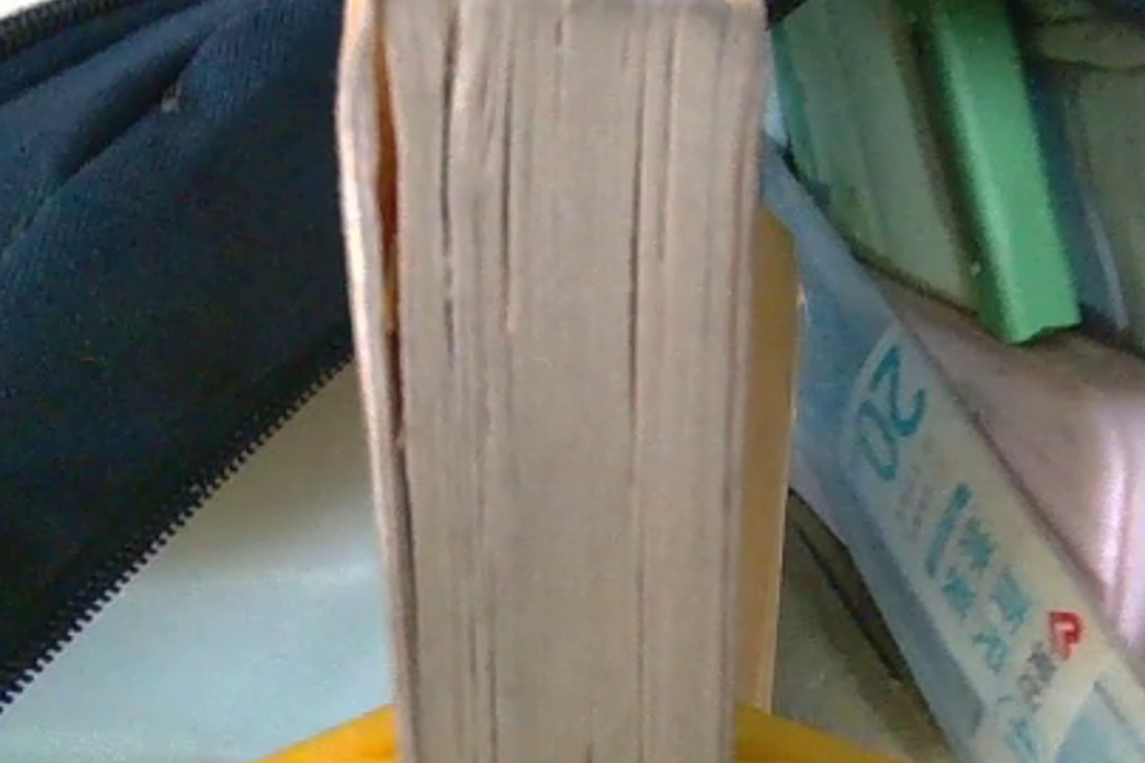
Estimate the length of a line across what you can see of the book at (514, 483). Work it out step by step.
True span ≈ 1.6 cm
Edges: (373, 487), (742, 478)
Apparent span = √((742 - 373)² + (487 - 478)²) = 369 px
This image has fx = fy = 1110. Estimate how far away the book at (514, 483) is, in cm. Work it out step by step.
Distance from the camera = focal length · true span / apparent span = 1110 · 1.6 / 369 = 4.8 cm
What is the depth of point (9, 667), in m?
0.126
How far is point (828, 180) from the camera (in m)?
0.368
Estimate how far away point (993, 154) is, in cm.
24.5
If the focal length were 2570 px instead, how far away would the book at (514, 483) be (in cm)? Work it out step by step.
Distance from the camera = focal length · true span / apparent span = 2570 · 1.6 / 369 = 11.1 cm
